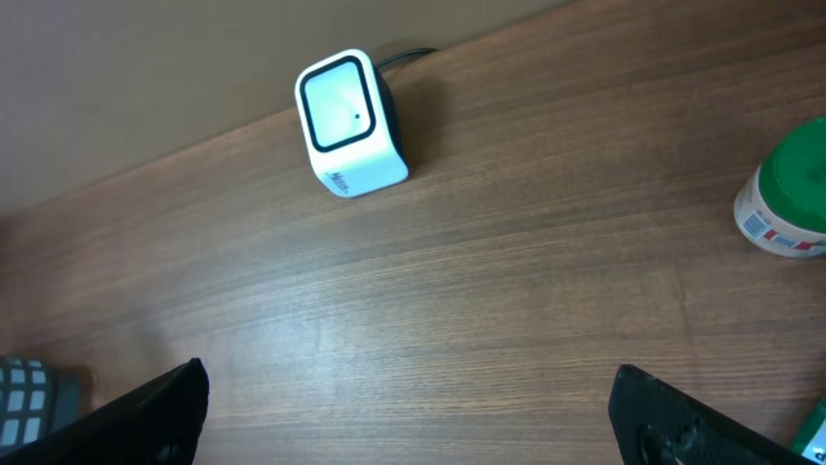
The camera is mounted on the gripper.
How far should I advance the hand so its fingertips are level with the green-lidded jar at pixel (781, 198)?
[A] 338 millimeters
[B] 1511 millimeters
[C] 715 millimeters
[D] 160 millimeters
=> D
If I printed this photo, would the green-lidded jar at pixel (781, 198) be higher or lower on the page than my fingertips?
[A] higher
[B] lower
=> A
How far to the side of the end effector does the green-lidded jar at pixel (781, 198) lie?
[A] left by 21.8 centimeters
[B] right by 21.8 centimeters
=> B
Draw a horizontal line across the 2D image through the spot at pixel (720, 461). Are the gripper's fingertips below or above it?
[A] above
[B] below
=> A
